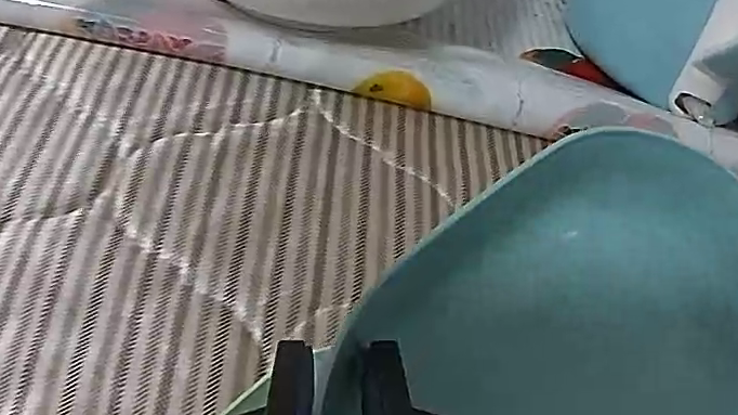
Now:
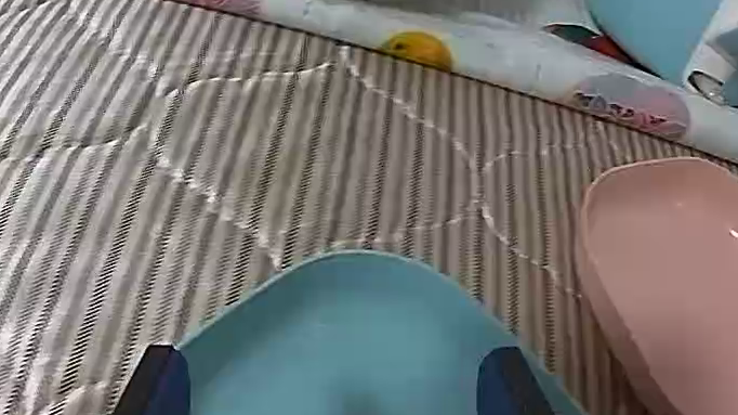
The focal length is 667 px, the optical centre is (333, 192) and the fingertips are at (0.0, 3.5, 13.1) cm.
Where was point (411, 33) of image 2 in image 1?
[386, 73]
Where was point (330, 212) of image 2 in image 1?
[311, 278]
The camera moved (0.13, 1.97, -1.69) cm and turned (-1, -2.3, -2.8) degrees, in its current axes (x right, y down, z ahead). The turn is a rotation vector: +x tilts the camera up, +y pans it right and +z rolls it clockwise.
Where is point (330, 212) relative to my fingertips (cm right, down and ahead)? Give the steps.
In image 1: (311, 278)
Lens distortion: small
With the camera's turn undone = (311, 278) rotated by (1, 2.3, 2.8) degrees = (334, 266)
Parallax in y = 266 − 212 = 54 px
Pixels from centre = 266 − 192 = 74 px
Depth = (focal length × move down − pixels from centre × move ahead) / parallax = (667 × 1.97 − 74 × (-1.69)) / 54 = (1313.99 − (-125.06)) / 54 = 1439.05 / 54 = 26.6 cm
Right of the camera = (x − centre x) × depth / focal length = (330 − 333) × 26.6 / 667 = -0.1 cm
Down from the camera = (y − centre y) × depth / focal length = (212 − 192) × 26.6 / 667 = 0.8 cm
From the fingertips = (right, down, depth) − fingertips = (-0.1, 0.8, 26.6) − (0.0, 3.5, 13.1) = (-0.1, -2.7, 13.5) cm
Between the fingers? no
